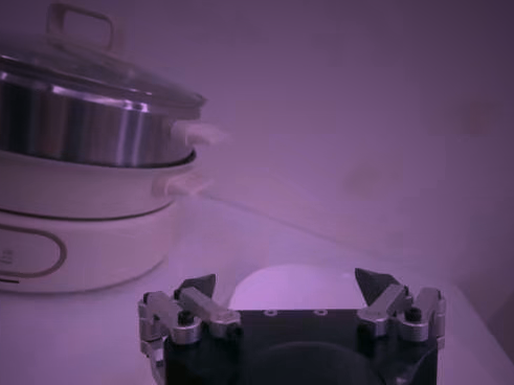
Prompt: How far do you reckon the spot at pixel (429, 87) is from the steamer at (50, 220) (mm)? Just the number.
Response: 622

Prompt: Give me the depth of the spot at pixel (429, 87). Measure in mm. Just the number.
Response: 615

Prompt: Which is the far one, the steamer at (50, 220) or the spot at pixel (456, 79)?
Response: spot at pixel (456, 79)

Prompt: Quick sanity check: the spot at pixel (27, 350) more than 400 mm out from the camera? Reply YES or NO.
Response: NO

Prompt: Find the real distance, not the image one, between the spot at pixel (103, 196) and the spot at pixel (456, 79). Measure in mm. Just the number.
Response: 607

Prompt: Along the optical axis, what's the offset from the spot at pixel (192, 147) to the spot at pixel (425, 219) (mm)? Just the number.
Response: 239

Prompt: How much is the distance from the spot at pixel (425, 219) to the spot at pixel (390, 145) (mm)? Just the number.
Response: 166

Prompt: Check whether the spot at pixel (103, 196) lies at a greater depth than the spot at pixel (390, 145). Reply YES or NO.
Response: NO

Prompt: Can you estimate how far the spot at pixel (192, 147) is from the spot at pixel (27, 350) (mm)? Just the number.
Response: 259

